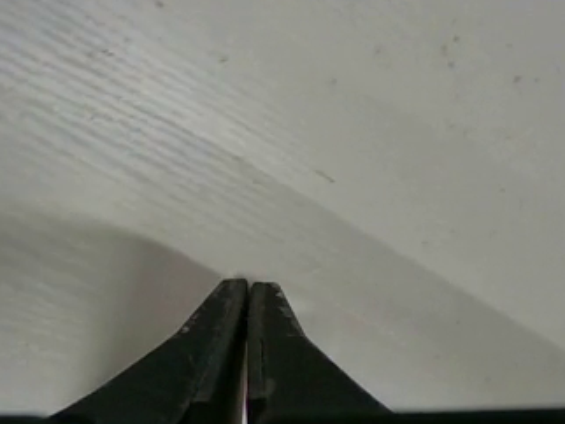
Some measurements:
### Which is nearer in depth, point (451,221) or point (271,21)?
point (271,21)

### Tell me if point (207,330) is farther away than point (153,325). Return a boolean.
false

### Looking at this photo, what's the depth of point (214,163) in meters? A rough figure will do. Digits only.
0.19

